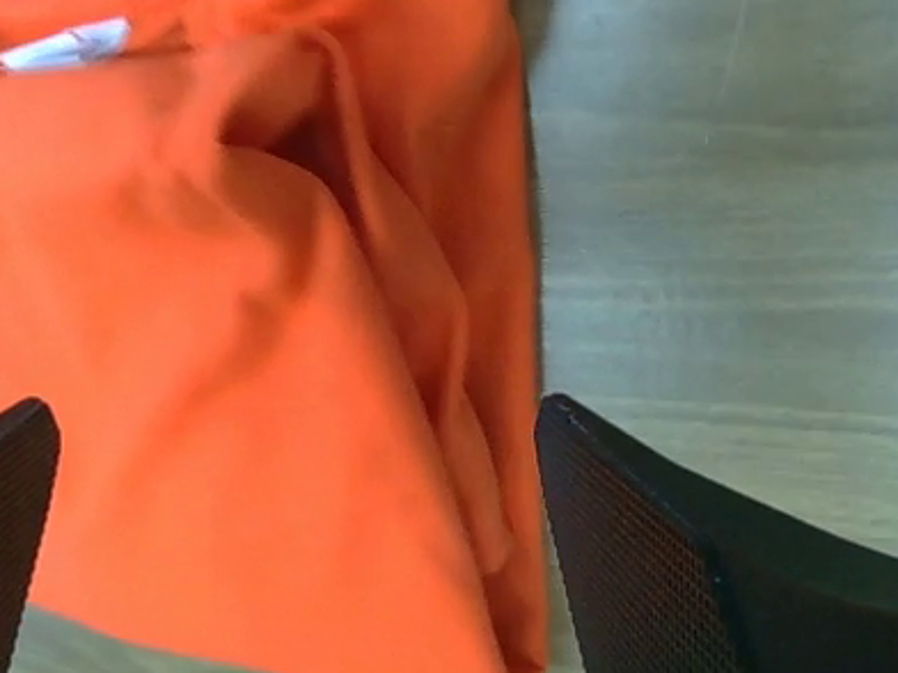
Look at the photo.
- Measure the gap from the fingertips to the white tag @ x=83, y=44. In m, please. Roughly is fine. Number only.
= 0.14
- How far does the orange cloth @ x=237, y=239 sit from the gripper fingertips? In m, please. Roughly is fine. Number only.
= 0.05
